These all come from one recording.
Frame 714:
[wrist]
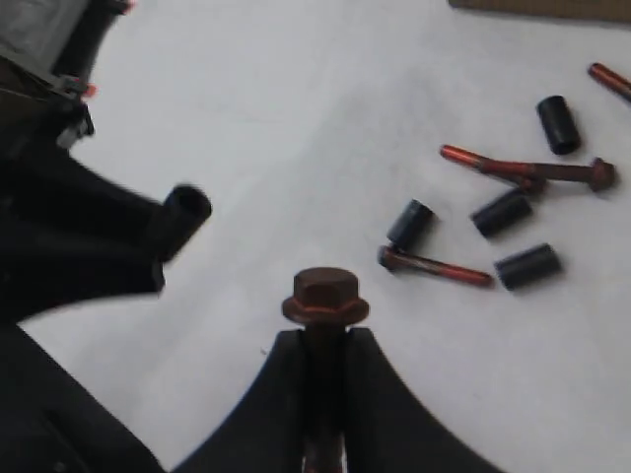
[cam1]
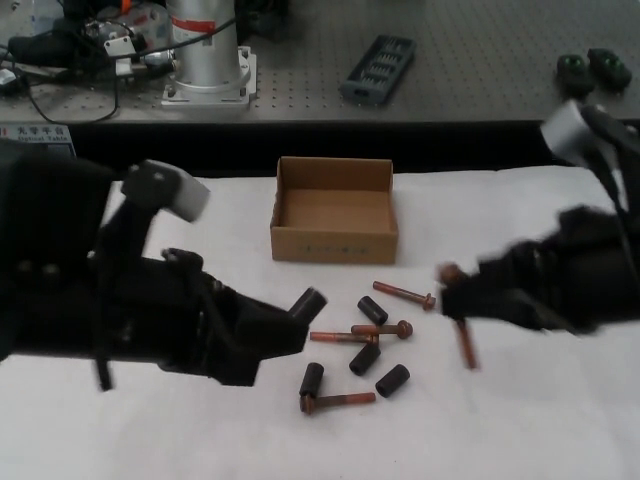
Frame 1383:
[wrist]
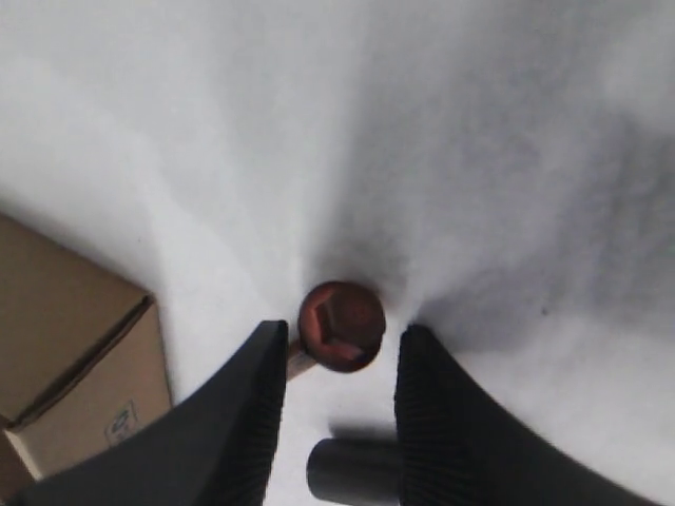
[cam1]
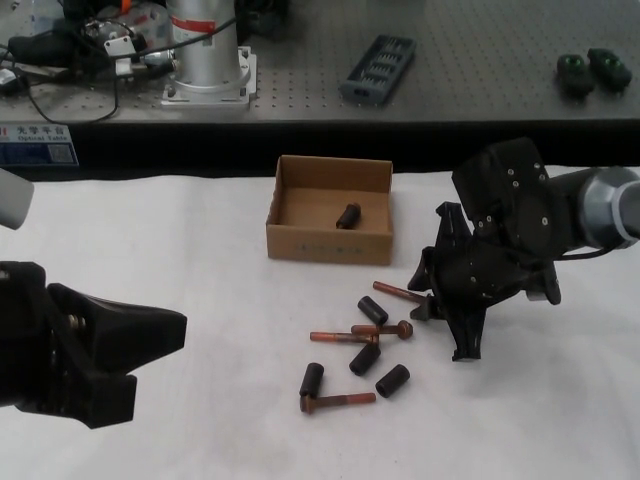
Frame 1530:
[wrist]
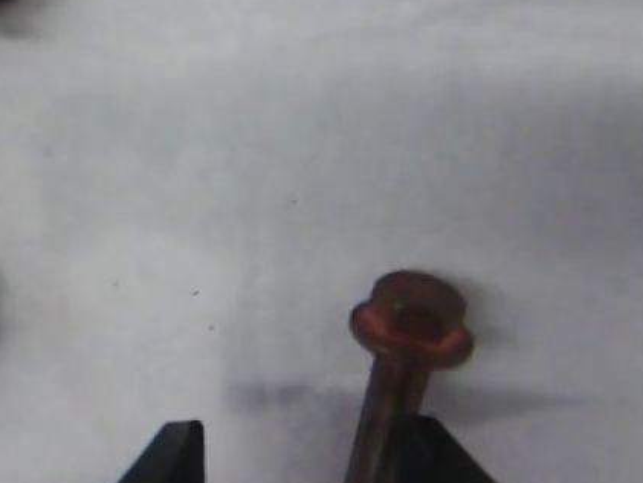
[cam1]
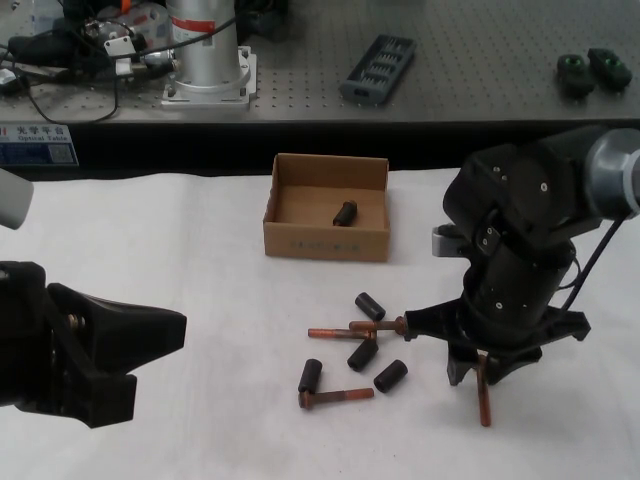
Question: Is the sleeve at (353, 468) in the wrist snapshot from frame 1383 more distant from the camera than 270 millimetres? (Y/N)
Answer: N

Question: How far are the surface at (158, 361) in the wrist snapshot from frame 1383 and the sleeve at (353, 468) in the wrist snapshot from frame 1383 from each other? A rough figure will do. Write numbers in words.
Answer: seventy-seven millimetres

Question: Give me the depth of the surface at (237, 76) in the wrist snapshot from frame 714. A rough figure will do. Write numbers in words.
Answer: five hundred nine millimetres

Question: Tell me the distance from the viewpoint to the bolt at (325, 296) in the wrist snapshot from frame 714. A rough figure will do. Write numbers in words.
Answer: one hundred millimetres

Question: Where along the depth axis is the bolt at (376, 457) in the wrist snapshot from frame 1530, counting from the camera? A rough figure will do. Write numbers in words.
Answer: one hundred thirty-five millimetres

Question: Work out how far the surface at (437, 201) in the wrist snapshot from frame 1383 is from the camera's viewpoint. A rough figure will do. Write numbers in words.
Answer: one hundred two millimetres

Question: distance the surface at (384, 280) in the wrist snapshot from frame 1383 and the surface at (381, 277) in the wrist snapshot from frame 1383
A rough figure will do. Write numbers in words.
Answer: one millimetre

